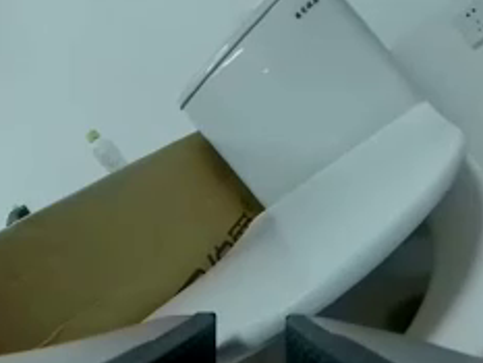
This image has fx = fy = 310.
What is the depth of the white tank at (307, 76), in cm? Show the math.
Actual span ≈ 33.4 cm
Endpoints: (221, 152), (366, 25)
Apparent span = sqrt((366 - 221)^2 + (152 - 25)^2) = 193 px
Depth = focal length * actual span / apparent span = 310 * 33.4 / 193 = 53.6 cm
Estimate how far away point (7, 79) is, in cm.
119.9
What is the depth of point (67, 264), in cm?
31.9
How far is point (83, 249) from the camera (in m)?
0.34
